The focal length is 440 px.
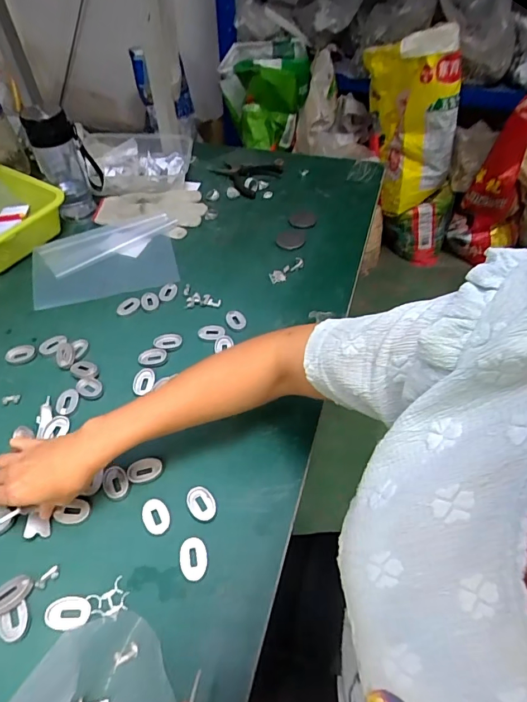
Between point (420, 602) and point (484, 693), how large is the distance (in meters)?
0.05

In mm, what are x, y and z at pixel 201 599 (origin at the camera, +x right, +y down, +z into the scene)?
(-58, 232, 410)

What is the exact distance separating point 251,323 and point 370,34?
151.3 cm

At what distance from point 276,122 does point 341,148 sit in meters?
0.29

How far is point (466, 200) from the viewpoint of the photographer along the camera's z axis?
1.67 m

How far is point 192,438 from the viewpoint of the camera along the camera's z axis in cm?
51.1

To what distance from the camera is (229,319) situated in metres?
0.64

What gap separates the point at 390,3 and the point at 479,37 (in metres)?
0.34

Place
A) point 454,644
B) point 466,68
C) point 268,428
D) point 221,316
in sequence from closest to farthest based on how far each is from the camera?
point 454,644 → point 268,428 → point 221,316 → point 466,68

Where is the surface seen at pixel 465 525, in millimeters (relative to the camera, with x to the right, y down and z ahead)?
(111, 95, 240)

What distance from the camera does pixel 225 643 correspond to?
38.9 cm

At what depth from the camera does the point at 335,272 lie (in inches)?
27.38

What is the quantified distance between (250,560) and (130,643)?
0.12 m

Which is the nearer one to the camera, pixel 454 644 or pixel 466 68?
pixel 454 644

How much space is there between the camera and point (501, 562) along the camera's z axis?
0.21m

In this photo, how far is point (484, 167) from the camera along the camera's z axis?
1.60 metres

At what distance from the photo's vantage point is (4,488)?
0.41 meters

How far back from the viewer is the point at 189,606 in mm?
407

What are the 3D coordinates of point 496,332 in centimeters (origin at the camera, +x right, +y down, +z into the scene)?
(13.8, -1.1, 25.9)

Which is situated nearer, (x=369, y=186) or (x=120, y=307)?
(x=120, y=307)

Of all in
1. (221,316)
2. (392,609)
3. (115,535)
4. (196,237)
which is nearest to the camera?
(392,609)

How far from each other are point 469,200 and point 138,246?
1409 mm
